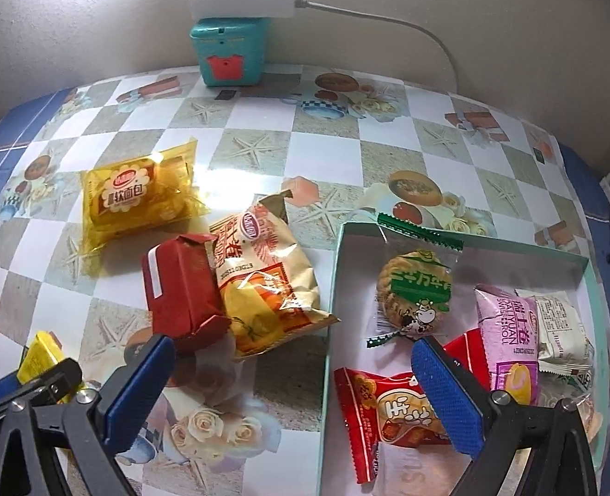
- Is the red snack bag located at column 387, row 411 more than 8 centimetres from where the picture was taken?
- Yes.
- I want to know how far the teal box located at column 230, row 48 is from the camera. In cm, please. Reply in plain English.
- From the viewpoint of this photo, the teal box located at column 230, row 48 is 24.2 centimetres away.
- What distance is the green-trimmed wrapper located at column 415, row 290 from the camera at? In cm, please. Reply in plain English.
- From the viewpoint of this photo, the green-trimmed wrapper located at column 415, row 290 is 16.2 centimetres away.
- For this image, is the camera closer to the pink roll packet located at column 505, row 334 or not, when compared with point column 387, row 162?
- Yes.
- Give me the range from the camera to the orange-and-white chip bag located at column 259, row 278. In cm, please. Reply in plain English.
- The depth at the orange-and-white chip bag located at column 259, row 278 is 15.2 centimetres.
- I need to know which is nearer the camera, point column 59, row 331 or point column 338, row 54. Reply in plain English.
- Of point column 59, row 331 and point column 338, row 54, nearest the camera position is point column 59, row 331.
